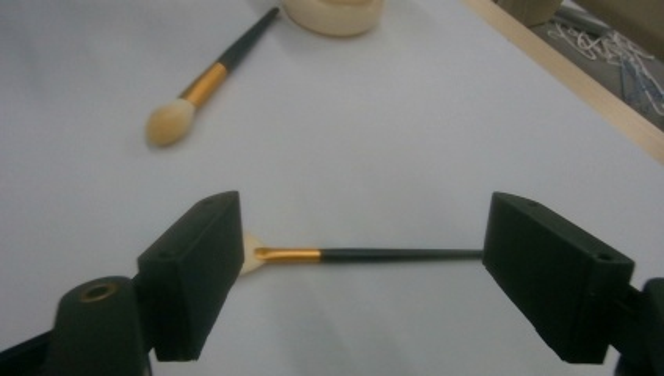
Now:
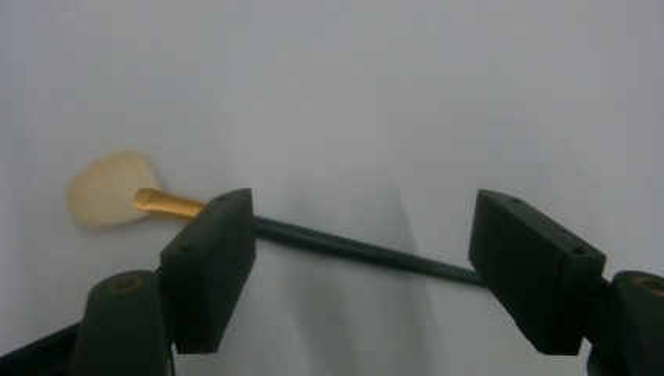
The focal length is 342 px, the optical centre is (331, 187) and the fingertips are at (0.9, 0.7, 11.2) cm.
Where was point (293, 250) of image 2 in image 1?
[339, 265]
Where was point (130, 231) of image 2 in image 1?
[254, 277]
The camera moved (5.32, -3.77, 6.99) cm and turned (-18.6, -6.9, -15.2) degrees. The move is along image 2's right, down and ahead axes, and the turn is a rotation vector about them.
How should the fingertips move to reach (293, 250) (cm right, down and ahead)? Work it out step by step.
Same point in image 1: (339, 265)
Lens distortion: small
Corrected for the turn = (339, 265) rotated by (18.6, 6.9, 15.2) degrees = (374, 159)
Disparity in y = 159 − 250 = -91 px
Pixels from centre = 159 − 187 = -28 px
Depth = (focal length × move down − pixels from centre × move ahead) / disparity = (342 × (-3.77) − (-28) × 6.99) / (-91) = (-1289.34 − (-195.72)) / (-91) = -1093.62 / (-91) = 12.0 cm
Right of the camera = (x − centre x) × depth / focal length = (293 − 331) × 12.0 / 342 = -1.3 cm
Down from the camera = (y − centre y) × depth / focal length = (250 − 187) × 12.0 / 342 = 2.2 cm
Offset = (right, down, depth) − fingertips = (-1.3, 2.2, 12.0) − (0.9, 0.7, 11.2) = (-2.2, 1.5, 0.8) cm
If I closed now, would that point be between the fingertips? maybe
